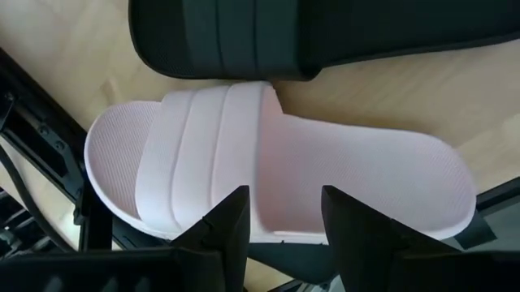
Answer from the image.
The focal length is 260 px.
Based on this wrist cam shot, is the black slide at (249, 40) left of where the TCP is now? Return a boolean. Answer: true
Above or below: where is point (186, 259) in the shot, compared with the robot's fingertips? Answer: below
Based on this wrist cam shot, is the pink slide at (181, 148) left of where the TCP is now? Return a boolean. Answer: true
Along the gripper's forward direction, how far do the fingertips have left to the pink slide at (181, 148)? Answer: 4.7 centimetres
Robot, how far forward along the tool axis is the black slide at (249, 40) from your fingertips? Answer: 5.7 centimetres
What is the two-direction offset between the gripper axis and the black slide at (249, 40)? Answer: 1.7 centimetres to the left and 6.2 centimetres up
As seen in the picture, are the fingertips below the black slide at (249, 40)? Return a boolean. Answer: true
